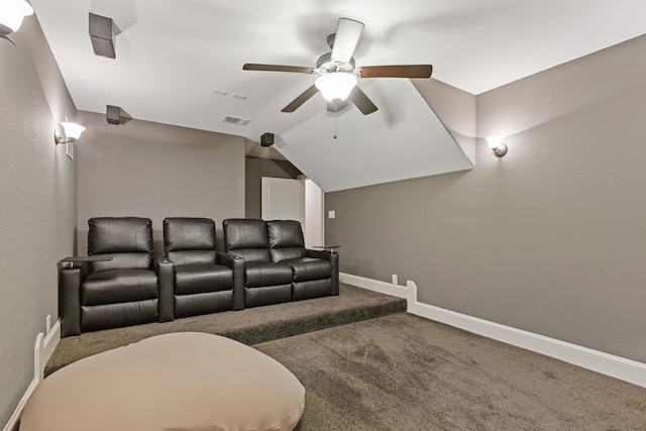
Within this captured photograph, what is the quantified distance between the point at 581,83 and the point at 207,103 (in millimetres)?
3620

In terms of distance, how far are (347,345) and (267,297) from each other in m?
1.18

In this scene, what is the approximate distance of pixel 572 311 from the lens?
102 inches

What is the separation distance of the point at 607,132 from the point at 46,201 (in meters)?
4.20

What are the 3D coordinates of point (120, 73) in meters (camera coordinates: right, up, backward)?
(-1.89, 1.33, -3.00)

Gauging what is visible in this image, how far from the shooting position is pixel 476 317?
3275mm

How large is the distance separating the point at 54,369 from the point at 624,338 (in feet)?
13.1

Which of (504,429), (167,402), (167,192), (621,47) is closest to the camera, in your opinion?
(167,402)

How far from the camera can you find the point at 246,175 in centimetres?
596

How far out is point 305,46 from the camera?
2.54 m

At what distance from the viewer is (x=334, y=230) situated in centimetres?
544

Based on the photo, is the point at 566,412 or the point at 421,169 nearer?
the point at 566,412

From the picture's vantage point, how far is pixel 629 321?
2301mm

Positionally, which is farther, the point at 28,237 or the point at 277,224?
the point at 277,224

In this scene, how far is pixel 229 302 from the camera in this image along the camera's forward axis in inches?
135

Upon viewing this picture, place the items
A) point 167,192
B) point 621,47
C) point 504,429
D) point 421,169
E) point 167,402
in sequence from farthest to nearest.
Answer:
1. point 167,192
2. point 421,169
3. point 621,47
4. point 504,429
5. point 167,402

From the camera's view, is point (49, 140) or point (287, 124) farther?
point (287, 124)

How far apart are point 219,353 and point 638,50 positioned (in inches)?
135

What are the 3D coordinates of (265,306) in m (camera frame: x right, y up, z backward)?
(-0.65, -1.03, -3.63)

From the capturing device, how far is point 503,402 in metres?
1.97

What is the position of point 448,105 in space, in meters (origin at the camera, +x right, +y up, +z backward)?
(1.24, 1.09, -3.17)

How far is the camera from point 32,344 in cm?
195

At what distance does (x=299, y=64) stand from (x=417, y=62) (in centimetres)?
102
